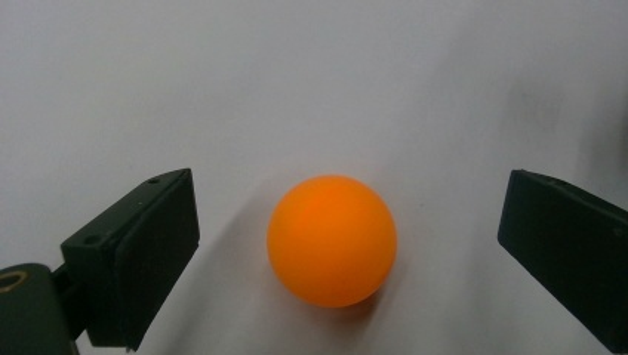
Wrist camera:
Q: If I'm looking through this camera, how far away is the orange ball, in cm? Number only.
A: 8.6
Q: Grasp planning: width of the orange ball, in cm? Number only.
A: 3.8
